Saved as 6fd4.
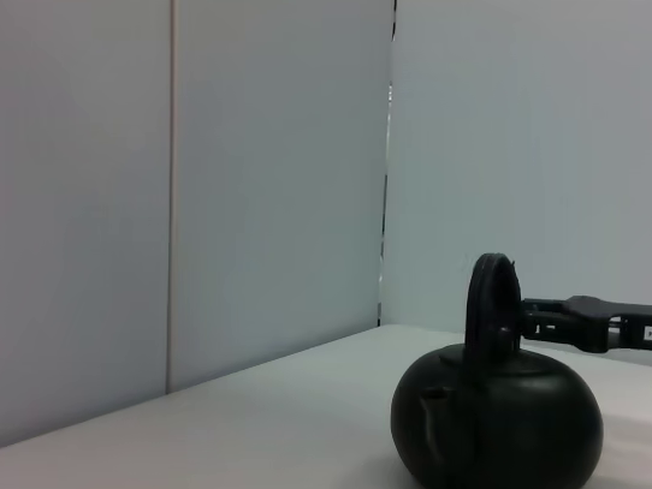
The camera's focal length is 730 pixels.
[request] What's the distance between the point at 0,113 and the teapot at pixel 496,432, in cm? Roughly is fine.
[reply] About 39 cm apart.
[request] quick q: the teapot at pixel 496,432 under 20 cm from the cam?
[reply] no
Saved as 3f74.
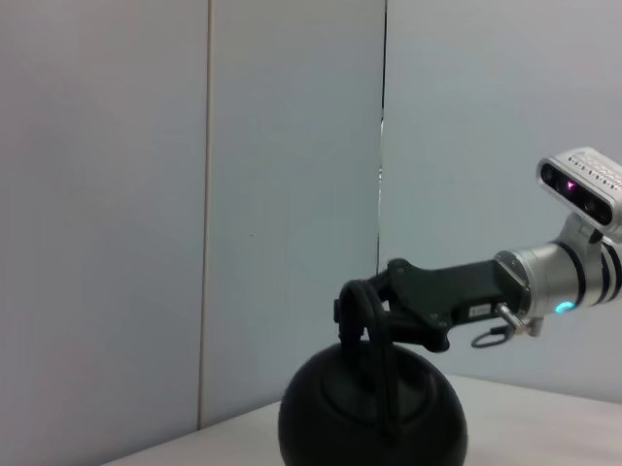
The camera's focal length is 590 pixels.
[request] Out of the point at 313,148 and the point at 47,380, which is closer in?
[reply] The closer one is the point at 47,380.
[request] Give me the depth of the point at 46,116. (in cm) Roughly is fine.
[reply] Maybe 49 cm.
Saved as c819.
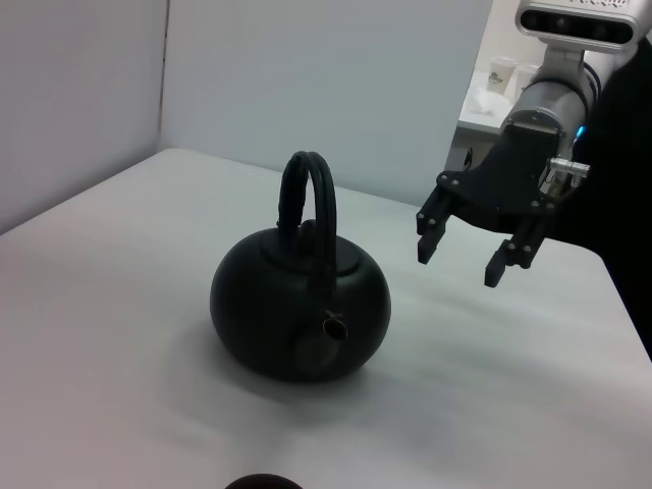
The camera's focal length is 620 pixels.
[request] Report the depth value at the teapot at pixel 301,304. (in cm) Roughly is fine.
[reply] About 40 cm.
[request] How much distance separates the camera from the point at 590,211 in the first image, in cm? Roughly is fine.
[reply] That's 85 cm.
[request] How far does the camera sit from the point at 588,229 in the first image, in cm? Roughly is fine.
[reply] I'd estimate 86 cm.
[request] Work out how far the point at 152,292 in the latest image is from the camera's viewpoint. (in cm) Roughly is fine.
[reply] That's 53 cm.
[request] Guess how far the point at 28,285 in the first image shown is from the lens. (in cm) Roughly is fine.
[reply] 54 cm.
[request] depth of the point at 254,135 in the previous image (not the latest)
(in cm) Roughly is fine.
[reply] The camera is 70 cm from the point at 254,135 in the previous image (not the latest).
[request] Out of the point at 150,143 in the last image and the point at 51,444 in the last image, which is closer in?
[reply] The point at 51,444 in the last image, by the look of it.
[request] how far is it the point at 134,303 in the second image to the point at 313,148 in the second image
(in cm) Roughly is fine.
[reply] Roughly 34 cm.
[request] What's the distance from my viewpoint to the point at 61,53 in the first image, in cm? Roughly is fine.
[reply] Estimated at 54 cm.
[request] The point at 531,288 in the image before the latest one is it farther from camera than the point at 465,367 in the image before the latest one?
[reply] no
